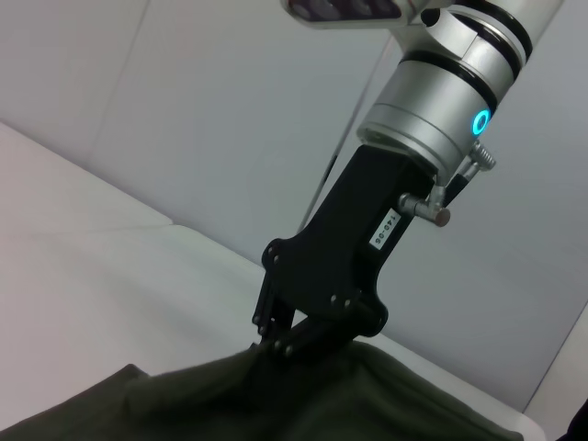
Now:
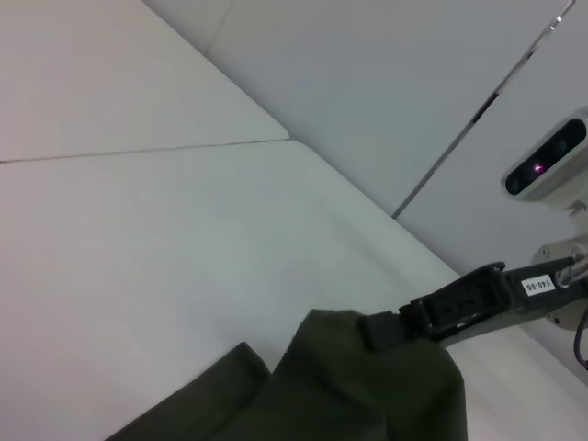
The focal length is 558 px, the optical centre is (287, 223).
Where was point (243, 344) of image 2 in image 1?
[131, 365]
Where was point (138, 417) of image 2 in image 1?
[29, 418]
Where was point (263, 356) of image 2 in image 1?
[151, 374]
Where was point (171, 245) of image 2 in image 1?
[56, 301]
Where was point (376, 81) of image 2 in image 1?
[239, 162]
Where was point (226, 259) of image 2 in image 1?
[112, 309]
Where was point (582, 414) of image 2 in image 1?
[468, 405]
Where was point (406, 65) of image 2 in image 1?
[261, 144]
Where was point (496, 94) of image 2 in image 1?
[336, 154]
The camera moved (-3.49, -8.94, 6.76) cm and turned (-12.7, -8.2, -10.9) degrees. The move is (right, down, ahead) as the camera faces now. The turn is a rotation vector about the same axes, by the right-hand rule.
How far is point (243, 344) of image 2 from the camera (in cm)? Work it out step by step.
Same point in image 1: (131, 365)
Lens distortion: small
With the camera's turn undone = (131, 365) rotated by (12.7, 8.2, 10.9) degrees = (206, 214)
Disparity in y = 214 − 344 = -130 px
Pixels from centre = 214 − 223 = -9 px
Depth = (focal length × move down − pixels from centre × move ahead) / disparity = (558 × (-8.94) − (-9) × 6.76) / (-130) = (-4988.52 − (-60.84)) / (-130) = -4927.68 / (-130) = 37.9 cm
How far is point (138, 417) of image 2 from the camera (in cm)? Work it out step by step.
Same point in image 1: (29, 418)
Lens distortion: small
With the camera's turn undone = (29, 418) rotated by (12.7, 8.2, 10.9) degrees = (111, 242)
Disparity in y = 242 − 417 = -175 px
Pixels from centre = 242 − 223 = 19 px
Depth = (focal length × move down − pixels from centre × move ahead) / disparity = (558 × (-8.94) − 19 × 6.76) / (-175) = (-4988.52 − 128.44) / (-175) = -5116.96 / (-175) = 29.2 cm
